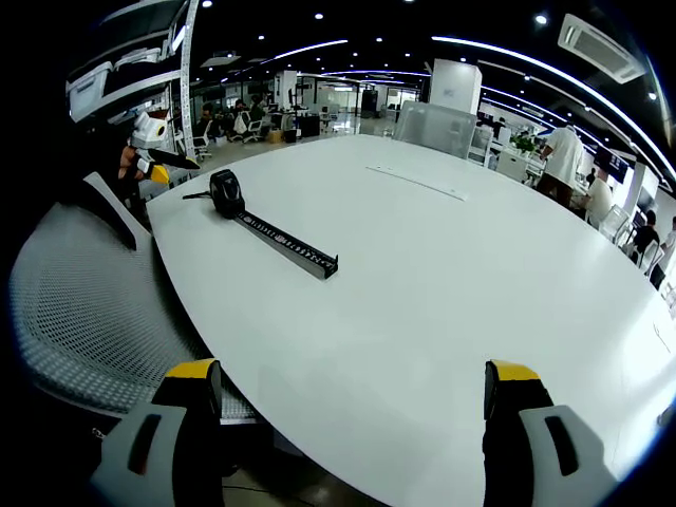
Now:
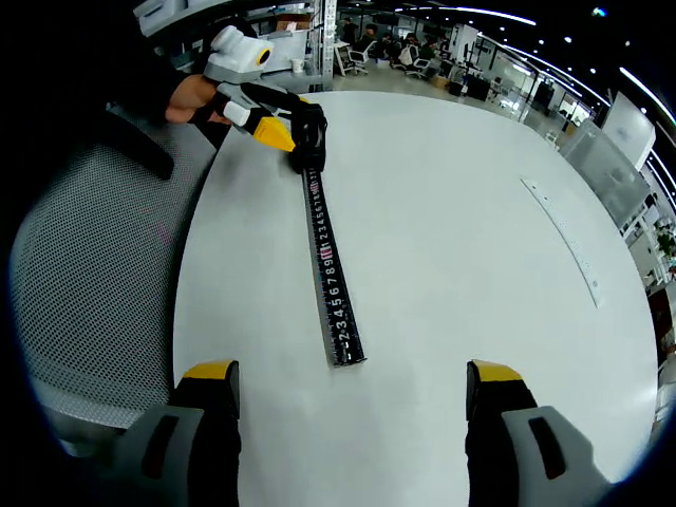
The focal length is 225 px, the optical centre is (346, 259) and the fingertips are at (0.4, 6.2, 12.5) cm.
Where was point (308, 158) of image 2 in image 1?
[234, 206]
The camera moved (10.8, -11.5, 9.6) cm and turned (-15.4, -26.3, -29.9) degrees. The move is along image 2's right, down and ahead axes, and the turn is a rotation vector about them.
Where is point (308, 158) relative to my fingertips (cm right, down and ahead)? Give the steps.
Match in image 1: (234, 206)
Lens distortion: too large to triangulate
Depth ≈ 26.4 cm
Right of the camera ≈ -4.8 cm
Down from the camera ≈ -12.9 cm
Offset = (right, down, depth) − fingertips = (-4.8, -12.9, 26.4) − (0.4, 6.2, 12.5) = (-5.2, -19.1, 13.9) cm
Between the fingers? no
